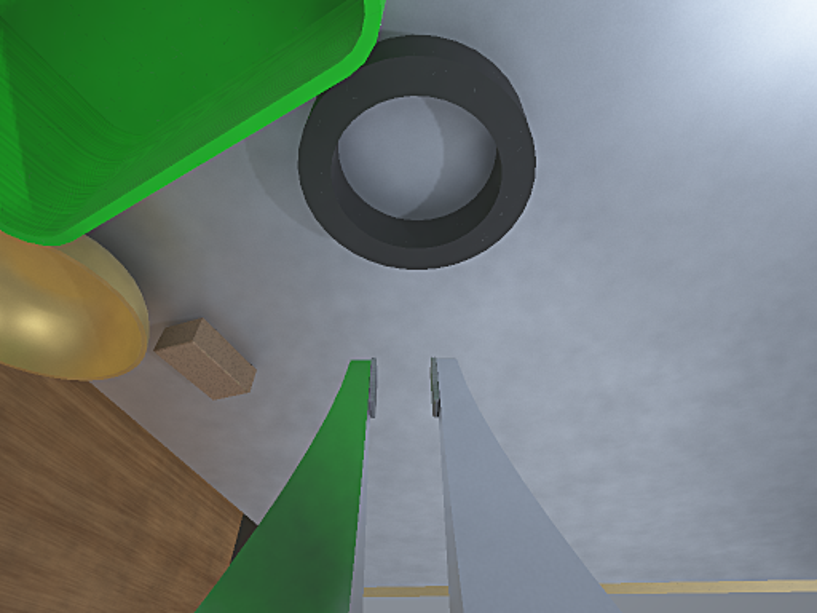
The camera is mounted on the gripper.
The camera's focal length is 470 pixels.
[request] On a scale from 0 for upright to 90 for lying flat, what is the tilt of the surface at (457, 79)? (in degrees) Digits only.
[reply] 90
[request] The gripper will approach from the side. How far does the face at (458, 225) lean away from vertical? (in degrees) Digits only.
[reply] 0
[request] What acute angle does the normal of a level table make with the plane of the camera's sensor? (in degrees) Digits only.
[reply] 44
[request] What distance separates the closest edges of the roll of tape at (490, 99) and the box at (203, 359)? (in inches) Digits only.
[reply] 5.3
